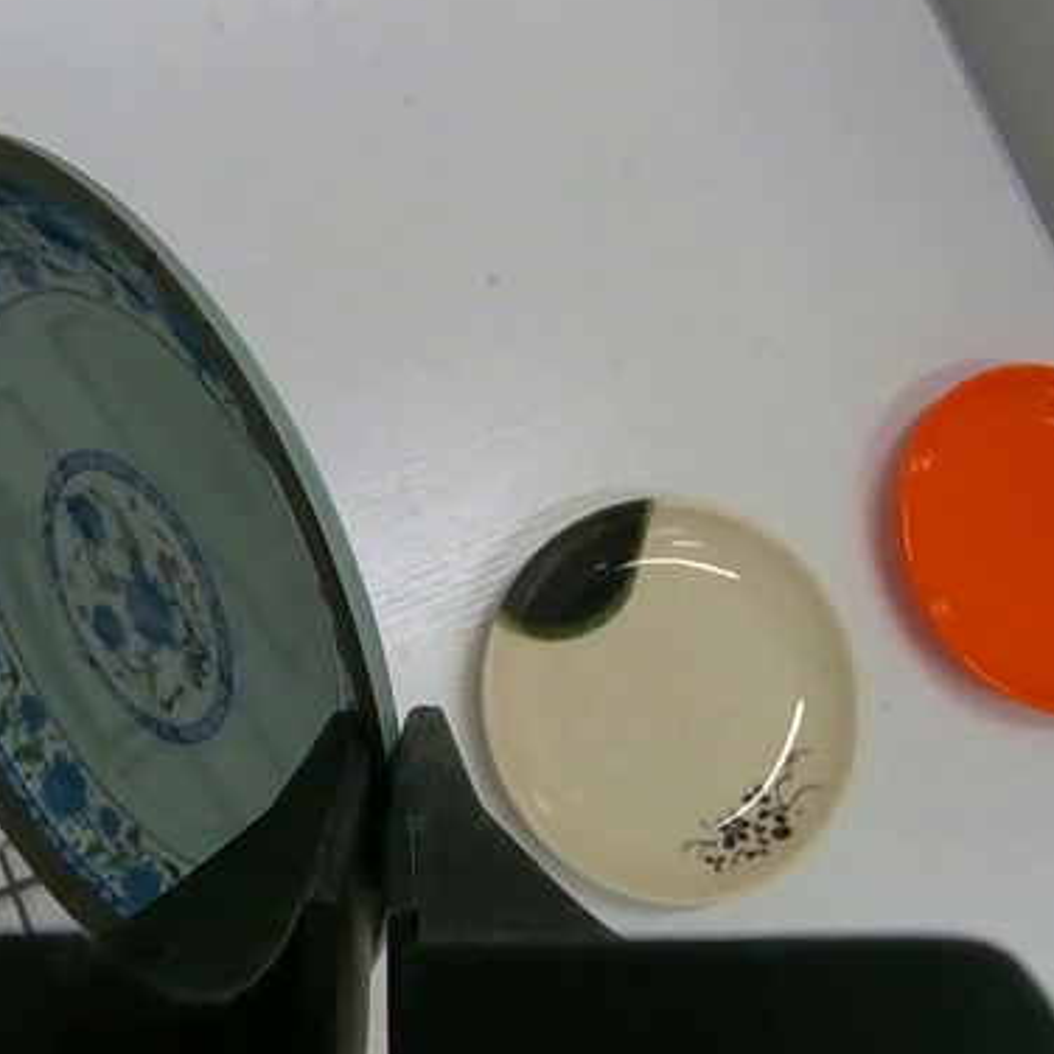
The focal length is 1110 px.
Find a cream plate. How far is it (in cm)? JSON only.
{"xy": [665, 668], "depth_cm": 43.0}
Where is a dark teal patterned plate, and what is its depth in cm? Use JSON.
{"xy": [110, 556], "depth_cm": 17.7}
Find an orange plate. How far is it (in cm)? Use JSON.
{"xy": [1052, 525], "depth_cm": 47.3}
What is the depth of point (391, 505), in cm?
41.9
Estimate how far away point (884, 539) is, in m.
0.46
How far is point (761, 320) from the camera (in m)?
0.47
